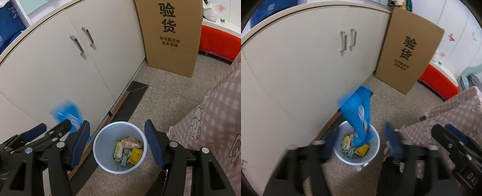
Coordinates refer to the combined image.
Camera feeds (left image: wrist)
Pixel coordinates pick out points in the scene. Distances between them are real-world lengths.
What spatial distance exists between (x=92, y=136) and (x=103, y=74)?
1.372ft

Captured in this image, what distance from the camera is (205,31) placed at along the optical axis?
0.69m

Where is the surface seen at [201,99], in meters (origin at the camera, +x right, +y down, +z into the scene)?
(0.617, 0.019, 0.720)

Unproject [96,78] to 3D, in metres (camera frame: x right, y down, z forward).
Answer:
(-0.127, -0.102, 0.595)

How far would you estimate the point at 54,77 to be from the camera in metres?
0.39

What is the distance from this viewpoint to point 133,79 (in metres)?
1.00

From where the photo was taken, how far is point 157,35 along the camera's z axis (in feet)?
2.34

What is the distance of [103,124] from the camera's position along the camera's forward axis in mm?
812

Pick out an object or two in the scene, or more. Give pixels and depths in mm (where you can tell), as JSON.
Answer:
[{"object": "wrapper", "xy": [68, 114]}, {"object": "cream cabinet", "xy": [72, 67], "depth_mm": 447}, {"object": "tall cardboard box", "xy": [168, 26], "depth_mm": 608}, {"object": "pink checked cover", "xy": [228, 119]}]

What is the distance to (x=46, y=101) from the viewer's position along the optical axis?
39.5 centimetres

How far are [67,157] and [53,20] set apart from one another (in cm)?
43.7

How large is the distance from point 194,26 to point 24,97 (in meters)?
0.93

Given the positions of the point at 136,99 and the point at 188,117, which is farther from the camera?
the point at 136,99

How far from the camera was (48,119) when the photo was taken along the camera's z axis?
421 mm

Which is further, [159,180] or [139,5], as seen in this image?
[139,5]

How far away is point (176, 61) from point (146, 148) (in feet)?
2.35

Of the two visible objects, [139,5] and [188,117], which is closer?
[188,117]

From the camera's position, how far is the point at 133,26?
0.69 m
